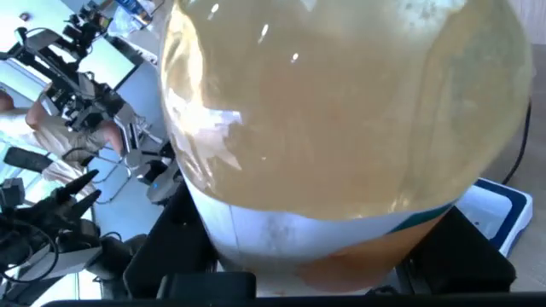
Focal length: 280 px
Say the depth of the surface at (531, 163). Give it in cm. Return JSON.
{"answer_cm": 43.4}
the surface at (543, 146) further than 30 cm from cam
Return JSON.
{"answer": true}
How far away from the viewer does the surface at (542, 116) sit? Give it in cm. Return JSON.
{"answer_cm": 46.1}
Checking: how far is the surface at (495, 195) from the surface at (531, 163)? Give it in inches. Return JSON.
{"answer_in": 4.2}
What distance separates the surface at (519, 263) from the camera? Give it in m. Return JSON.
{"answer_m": 0.378}
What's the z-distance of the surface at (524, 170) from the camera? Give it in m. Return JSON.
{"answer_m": 0.434}
